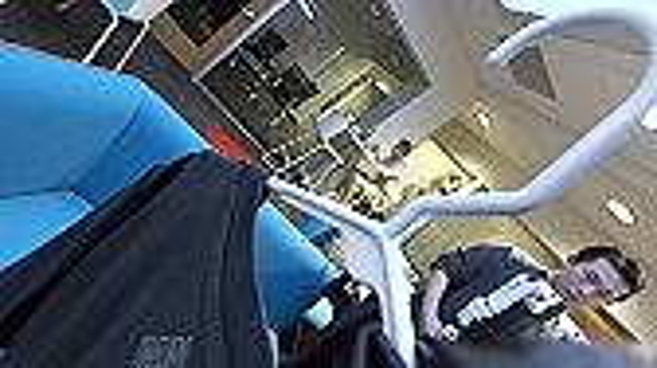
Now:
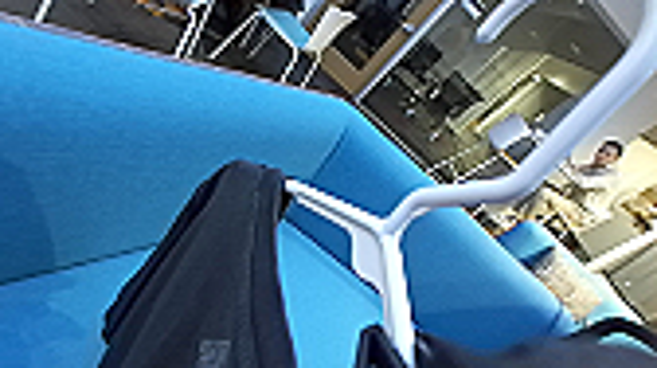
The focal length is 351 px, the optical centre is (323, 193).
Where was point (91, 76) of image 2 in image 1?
out of view
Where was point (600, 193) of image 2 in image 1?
[395, 181]
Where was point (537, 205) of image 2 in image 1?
[352, 188]
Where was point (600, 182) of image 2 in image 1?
[395, 172]
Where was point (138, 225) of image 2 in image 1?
out of view
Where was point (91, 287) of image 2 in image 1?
out of view
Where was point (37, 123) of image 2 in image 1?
out of view
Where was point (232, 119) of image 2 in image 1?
out of view
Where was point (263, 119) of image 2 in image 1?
[32, 90]
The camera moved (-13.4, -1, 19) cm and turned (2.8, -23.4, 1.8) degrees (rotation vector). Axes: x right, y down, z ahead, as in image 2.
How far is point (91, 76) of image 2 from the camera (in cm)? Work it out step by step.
Match in image 1: out of view, so can't triangulate
Depth by eye ≈ 37.1 cm
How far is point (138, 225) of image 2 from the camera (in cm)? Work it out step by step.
Match in image 1: out of view, so can't triangulate
Depth by eye ≈ 56.8 cm
